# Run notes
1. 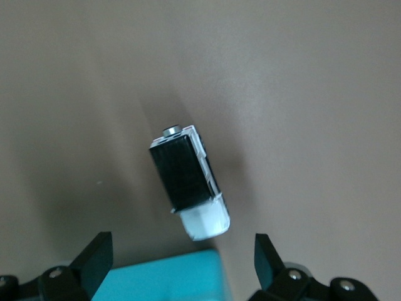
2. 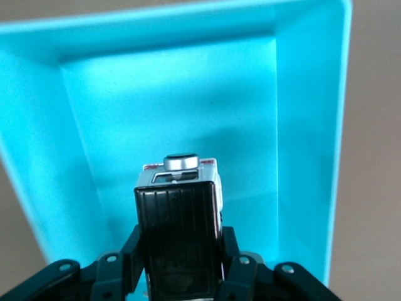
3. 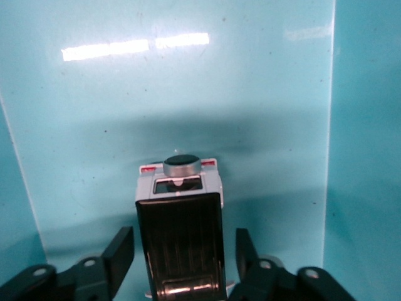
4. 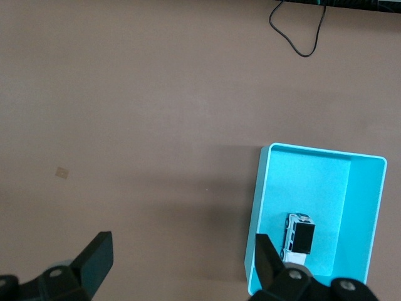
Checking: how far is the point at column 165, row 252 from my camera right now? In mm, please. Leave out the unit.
592
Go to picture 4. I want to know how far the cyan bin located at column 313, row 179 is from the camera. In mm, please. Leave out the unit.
587
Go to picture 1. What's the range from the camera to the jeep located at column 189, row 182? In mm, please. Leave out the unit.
228
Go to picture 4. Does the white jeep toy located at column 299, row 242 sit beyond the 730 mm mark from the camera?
No.
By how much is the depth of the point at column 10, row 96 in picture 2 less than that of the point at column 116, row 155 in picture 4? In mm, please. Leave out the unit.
414
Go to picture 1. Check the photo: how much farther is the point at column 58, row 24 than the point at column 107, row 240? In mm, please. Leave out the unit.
131
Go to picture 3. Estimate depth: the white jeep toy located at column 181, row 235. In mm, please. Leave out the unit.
129
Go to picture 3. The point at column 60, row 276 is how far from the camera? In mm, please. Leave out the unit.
110
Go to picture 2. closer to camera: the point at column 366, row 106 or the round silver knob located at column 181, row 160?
round silver knob located at column 181, row 160
